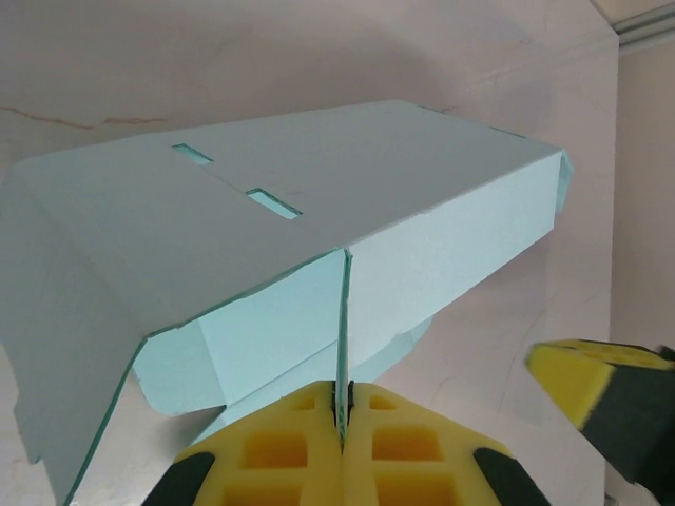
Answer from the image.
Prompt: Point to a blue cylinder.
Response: no blue cylinder in view

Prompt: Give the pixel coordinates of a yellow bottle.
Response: yellow bottle not visible

Prompt: I want to know how far pixel (115,176) is from the camera. In centimeters, please. A rough figure will do. Spell it out.
Response: thirteen centimetres

Prompt: whats closer to the camera the paper box at (316,200) or pixel (533,240)
Response: the paper box at (316,200)

Prompt: What is the depth value of pixel (630,134)? In centimeters, please. A rough figure will do. Spell it out.
Response: sixty-four centimetres

